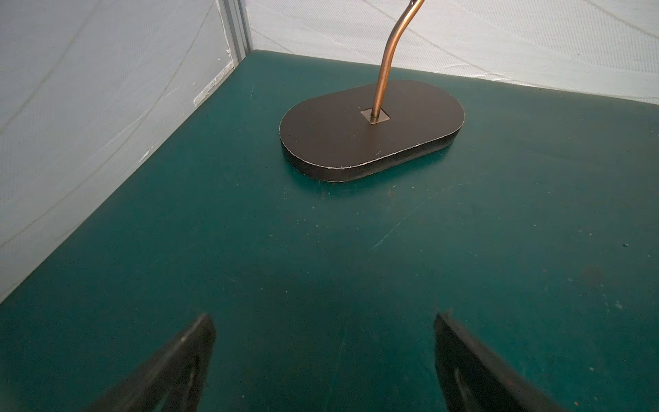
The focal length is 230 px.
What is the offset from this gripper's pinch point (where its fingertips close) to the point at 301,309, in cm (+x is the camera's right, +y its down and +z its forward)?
(-1.6, 1.8, 5.8)

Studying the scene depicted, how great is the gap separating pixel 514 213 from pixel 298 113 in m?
0.224

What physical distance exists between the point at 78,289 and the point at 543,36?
543 mm

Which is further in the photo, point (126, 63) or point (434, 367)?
point (126, 63)

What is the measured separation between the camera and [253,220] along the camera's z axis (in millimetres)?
194

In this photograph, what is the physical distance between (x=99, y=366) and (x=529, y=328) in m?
0.263

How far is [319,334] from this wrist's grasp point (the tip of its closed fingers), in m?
0.058

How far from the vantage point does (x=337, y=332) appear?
146 mm

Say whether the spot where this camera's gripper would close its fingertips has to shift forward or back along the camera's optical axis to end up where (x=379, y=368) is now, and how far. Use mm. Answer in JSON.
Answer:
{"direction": "forward", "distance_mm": 40}

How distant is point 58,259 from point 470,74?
504 mm

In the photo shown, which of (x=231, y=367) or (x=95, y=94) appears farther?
(x=95, y=94)

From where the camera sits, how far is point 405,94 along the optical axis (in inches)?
10.89

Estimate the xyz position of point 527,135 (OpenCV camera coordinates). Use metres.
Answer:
(0.234, -0.069, 0.267)

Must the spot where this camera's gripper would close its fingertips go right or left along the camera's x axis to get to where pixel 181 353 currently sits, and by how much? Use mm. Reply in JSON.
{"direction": "left", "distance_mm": 45}

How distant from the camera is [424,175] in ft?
0.743

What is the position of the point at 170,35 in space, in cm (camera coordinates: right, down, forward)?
(-20.1, -19.8, 29.8)

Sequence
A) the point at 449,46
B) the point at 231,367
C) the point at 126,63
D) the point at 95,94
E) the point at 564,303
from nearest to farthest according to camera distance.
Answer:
1. the point at 231,367
2. the point at 564,303
3. the point at 95,94
4. the point at 126,63
5. the point at 449,46

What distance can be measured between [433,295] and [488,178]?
134 millimetres

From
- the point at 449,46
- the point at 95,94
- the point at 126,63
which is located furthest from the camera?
the point at 449,46

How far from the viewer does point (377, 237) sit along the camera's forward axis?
0.609 ft

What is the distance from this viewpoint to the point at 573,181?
22.5cm

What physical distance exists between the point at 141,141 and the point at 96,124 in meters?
0.047

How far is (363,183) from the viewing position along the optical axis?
0.719 ft

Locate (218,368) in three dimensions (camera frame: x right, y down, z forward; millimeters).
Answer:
(-62, 92, 134)

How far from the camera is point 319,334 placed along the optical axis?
0.145 m

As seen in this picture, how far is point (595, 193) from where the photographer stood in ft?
0.709

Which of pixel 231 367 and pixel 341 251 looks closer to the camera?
pixel 231 367
